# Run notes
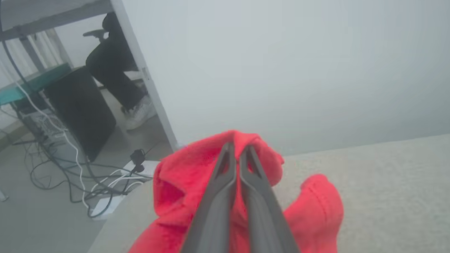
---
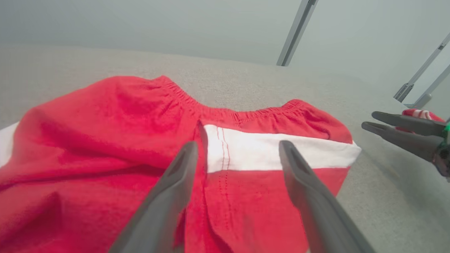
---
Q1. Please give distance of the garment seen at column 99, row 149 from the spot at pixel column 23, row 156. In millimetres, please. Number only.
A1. 42

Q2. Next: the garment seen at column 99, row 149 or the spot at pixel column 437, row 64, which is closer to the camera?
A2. garment seen at column 99, row 149

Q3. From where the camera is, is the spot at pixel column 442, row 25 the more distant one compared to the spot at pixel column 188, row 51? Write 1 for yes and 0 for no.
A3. 1

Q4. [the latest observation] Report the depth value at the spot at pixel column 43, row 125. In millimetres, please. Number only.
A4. 139

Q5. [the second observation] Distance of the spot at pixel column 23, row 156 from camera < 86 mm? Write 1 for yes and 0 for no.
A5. 0

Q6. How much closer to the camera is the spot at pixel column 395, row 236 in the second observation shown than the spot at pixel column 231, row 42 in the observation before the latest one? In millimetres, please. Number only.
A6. 281

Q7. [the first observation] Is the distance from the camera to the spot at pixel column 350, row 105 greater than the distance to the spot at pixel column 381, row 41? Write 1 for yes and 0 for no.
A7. 1

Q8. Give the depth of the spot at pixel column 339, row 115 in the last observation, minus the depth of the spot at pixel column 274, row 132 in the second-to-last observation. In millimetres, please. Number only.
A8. -294

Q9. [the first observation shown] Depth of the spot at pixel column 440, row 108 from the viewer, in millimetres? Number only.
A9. 515

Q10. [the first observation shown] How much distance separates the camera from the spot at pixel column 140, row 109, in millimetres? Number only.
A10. 1429

